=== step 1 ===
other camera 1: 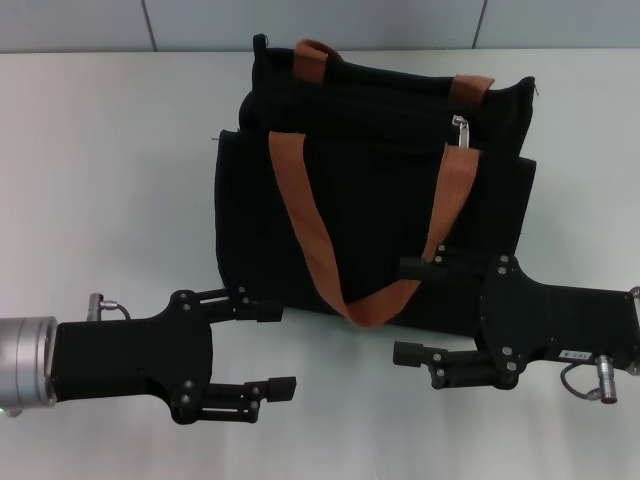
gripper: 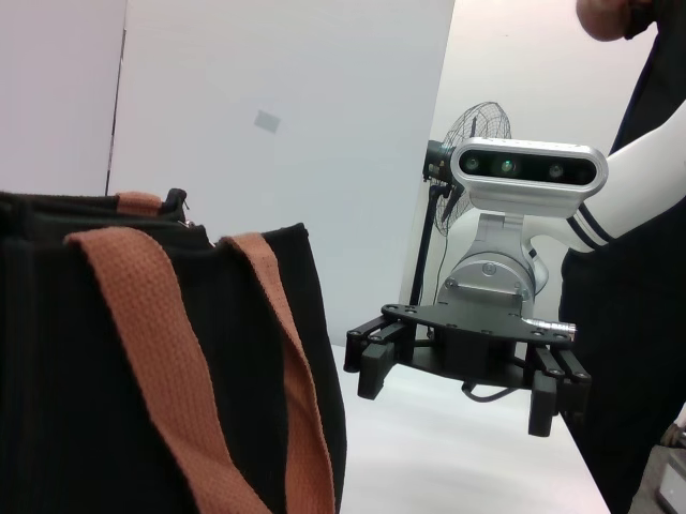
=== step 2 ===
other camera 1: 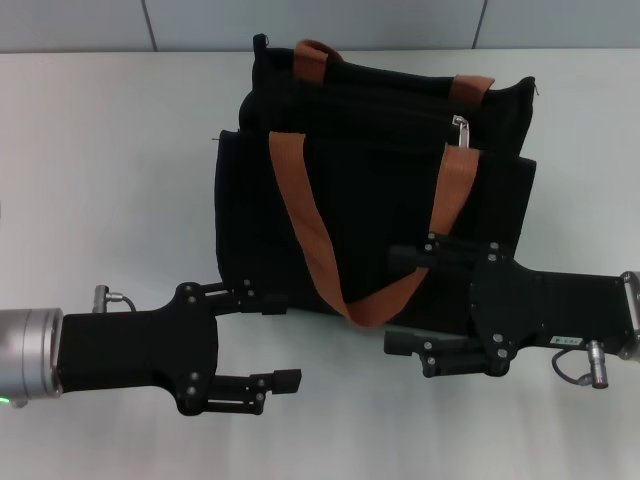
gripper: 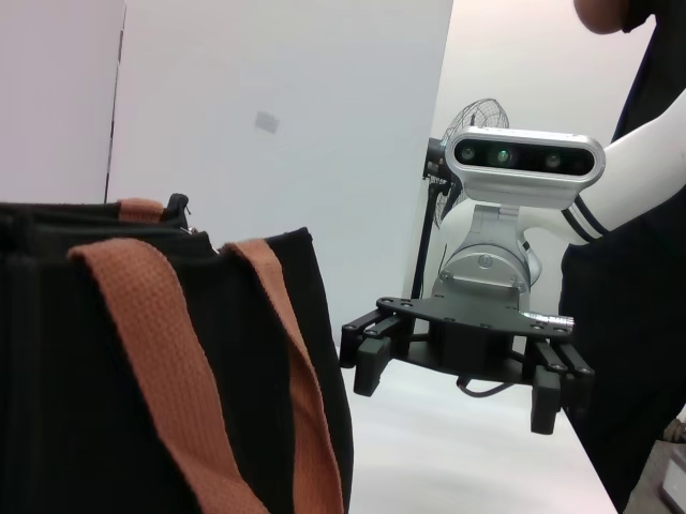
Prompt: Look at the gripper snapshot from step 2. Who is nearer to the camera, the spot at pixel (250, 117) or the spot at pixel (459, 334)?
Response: The spot at pixel (459, 334).

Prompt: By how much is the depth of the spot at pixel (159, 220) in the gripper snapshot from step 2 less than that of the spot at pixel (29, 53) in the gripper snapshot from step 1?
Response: 365mm.

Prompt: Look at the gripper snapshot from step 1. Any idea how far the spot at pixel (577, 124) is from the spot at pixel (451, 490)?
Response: 2347mm.

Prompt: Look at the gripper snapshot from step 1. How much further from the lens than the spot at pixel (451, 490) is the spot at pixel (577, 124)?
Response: 2060mm.

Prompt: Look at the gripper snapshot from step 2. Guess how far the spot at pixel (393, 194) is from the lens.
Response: 828mm.

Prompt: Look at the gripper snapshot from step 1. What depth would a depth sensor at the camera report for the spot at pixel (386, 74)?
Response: 806mm.

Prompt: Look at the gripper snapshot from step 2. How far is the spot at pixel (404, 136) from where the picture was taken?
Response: 813mm.

